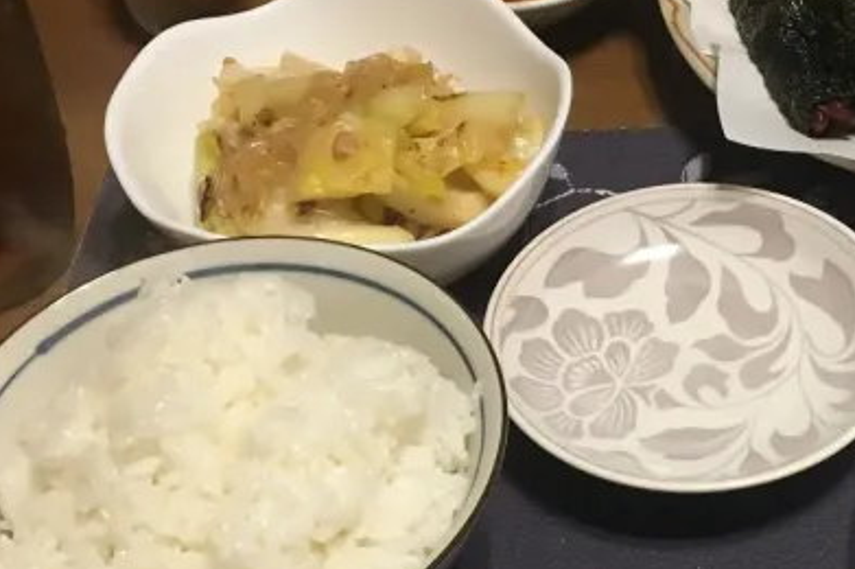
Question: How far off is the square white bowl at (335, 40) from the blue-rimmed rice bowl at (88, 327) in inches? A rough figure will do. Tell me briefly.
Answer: That's roughly 6 inches.

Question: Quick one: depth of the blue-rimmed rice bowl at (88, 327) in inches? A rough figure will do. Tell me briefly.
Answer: Roughly 18 inches.

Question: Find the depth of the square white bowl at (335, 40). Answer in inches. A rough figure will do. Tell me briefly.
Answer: About 23 inches.

